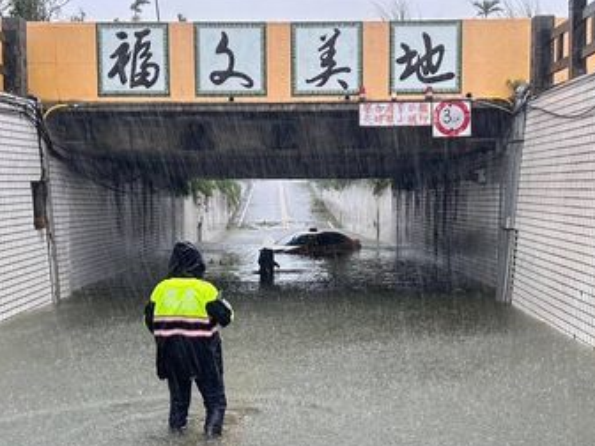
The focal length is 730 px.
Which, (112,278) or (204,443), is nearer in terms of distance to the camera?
(204,443)

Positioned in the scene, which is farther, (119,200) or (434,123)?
(119,200)

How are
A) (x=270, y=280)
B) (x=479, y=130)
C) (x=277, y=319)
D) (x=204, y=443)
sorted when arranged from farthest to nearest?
(x=270, y=280) → (x=479, y=130) → (x=277, y=319) → (x=204, y=443)

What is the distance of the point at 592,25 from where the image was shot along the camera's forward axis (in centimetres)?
947

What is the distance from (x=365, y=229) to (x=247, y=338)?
28.9 metres

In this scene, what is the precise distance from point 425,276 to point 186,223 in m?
15.8

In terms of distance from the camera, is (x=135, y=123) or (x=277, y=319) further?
(x=135, y=123)

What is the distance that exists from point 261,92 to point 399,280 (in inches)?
244

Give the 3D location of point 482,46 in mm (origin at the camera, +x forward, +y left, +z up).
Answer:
(11362, -2901, 2762)

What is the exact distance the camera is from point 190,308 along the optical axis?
200 inches

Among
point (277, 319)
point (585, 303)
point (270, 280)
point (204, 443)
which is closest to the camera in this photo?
point (204, 443)

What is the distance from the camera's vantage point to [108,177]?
16.5 meters

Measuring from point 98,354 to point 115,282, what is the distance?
308 inches

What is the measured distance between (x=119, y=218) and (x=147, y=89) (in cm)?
701

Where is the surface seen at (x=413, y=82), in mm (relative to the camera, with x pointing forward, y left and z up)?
(11390, -1821, 2210)

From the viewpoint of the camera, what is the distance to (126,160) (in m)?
16.7

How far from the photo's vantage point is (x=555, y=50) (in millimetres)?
11058

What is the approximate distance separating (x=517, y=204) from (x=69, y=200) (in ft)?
25.9

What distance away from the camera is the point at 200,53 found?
1136cm

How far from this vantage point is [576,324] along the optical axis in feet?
27.5

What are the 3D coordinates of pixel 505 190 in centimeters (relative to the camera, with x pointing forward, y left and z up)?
(1226, -351, 55)

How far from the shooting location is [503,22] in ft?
37.3

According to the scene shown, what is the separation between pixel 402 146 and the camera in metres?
14.4
